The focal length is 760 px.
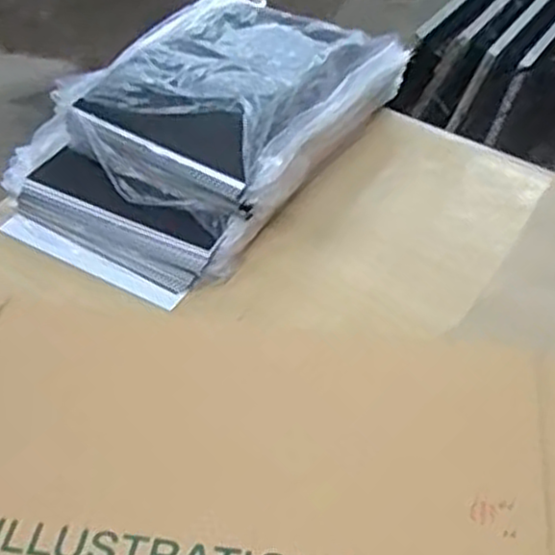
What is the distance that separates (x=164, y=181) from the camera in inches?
36.66

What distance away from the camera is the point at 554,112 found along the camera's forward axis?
2.462 meters

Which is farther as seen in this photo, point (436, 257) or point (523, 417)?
point (436, 257)

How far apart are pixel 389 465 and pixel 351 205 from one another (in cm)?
47.0

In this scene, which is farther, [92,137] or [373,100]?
[373,100]

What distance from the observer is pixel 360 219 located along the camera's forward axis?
100.8 cm

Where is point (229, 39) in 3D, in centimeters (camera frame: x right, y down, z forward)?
(-7.0, -35.2, 115.7)

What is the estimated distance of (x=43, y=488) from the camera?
2.066 feet

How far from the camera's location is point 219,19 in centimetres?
117.3

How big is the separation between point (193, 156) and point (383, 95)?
334 mm

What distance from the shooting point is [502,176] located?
106.2 centimetres

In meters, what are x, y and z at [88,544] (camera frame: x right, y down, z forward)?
(-0.148, 0.212, 0.596)

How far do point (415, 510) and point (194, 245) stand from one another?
425 millimetres

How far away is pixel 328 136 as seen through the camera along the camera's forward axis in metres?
1.030

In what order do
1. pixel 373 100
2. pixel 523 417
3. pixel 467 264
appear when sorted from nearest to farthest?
pixel 523 417 → pixel 467 264 → pixel 373 100

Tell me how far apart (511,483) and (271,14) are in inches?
33.29

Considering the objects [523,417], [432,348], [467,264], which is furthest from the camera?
[467,264]

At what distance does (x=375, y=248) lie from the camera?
37.59 inches

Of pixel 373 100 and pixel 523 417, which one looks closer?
pixel 523 417

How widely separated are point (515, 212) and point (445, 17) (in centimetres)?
179.7

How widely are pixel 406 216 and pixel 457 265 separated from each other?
119 mm

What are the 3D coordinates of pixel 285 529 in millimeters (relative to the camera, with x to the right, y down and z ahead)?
(7, 201, 596)

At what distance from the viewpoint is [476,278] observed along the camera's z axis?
0.908 metres
